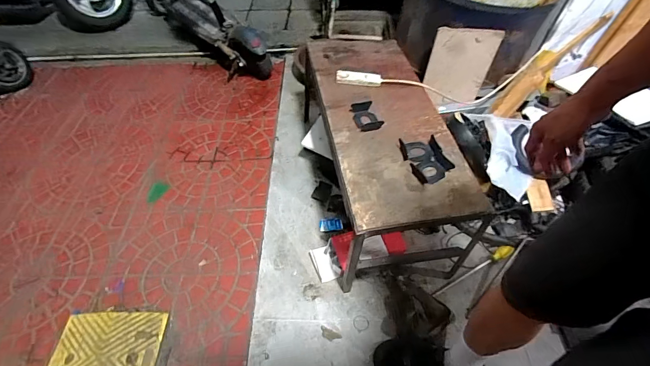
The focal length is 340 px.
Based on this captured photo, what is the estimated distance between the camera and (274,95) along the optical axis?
1648 millimetres

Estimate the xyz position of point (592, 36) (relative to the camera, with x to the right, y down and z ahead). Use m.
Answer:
(1.100, -0.603, 1.419)

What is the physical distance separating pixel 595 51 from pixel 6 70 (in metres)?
2.684

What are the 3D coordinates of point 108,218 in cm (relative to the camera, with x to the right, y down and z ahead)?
(-78.2, 12.8, 124.8)

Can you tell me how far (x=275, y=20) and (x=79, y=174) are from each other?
4.326 ft

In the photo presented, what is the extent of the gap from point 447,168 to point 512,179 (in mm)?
491

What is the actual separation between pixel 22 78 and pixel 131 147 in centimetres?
84.9

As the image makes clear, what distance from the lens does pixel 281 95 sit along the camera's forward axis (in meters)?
1.653

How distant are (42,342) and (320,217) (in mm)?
900

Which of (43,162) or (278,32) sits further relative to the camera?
(278,32)

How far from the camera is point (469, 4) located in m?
1.193

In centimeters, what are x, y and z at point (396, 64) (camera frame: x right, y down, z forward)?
(24.7, -40.8, 118.7)

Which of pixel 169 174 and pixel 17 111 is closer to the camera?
pixel 169 174

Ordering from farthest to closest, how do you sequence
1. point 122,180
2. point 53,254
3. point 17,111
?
point 17,111 > point 122,180 > point 53,254

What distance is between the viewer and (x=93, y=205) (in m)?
1.295

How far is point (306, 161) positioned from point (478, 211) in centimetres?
73.2

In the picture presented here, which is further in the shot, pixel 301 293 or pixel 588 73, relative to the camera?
pixel 588 73

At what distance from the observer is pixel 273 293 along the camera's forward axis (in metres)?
1.056

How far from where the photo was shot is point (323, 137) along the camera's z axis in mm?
1288

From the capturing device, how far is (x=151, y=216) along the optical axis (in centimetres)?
124.6

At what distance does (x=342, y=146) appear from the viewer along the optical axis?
3.123 feet

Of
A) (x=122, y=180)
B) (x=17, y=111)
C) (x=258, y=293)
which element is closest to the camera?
(x=258, y=293)

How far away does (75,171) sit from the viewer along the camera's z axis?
1.420 m
